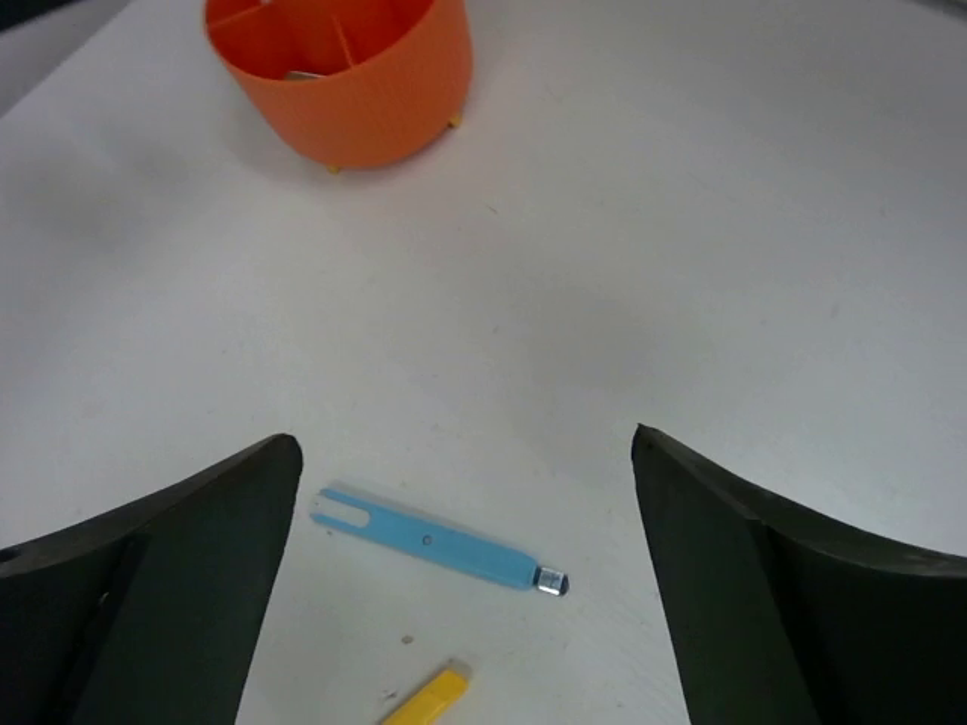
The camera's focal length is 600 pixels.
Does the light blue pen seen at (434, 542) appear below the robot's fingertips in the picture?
Yes.
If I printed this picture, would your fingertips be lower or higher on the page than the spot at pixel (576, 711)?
The fingertips are higher in the picture.
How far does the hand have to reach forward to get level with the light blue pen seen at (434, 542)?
46 millimeters along the approach axis.
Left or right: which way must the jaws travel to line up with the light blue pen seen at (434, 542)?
My answer: left.
